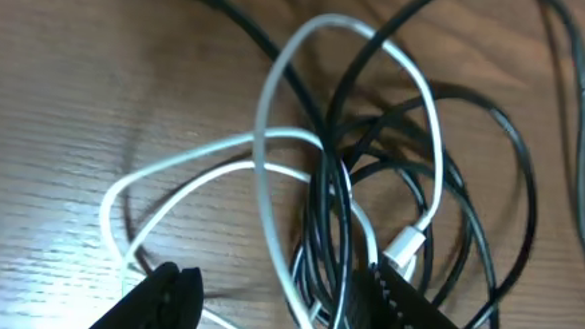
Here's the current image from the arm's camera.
At which pixel can you see a white plug, and how far away, in mm?
[408, 246], 212 mm
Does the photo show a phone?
no
What's the distance from my viewpoint to point [475, 126], in mm? Digits only.
217
